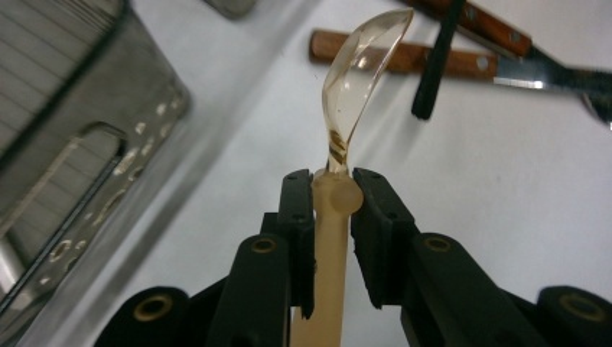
What distance separates the spot at (194, 80) from the camera? Answer: around 156 mm
What distance separates the spot at (224, 101) from the camera? Answer: around 156 mm
What distance separates the spot at (227, 197) from the camera? Answer: around 151 mm
What distance separates the spot at (518, 49) from the camera? Answer: around 165 mm
